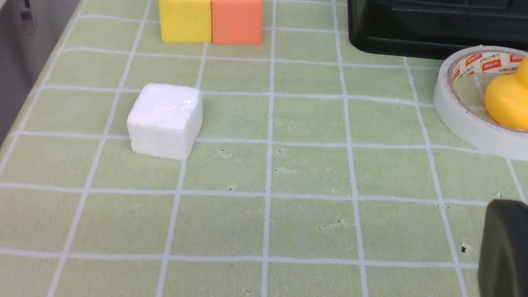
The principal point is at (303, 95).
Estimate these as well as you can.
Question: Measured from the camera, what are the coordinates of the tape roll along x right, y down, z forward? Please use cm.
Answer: (10.0, 1.7, 35.5)

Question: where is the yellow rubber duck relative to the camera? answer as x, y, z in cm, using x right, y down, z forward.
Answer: (13.8, -0.3, 36.4)

